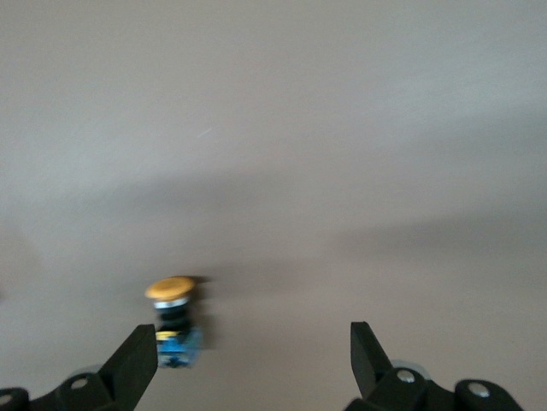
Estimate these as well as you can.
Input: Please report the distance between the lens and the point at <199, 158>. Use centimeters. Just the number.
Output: 30
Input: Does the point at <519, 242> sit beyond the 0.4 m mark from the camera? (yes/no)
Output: No.
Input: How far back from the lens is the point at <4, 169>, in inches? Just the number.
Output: 13
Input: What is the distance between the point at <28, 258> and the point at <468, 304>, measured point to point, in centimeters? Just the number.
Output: 44
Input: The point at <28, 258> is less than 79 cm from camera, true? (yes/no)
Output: Yes.
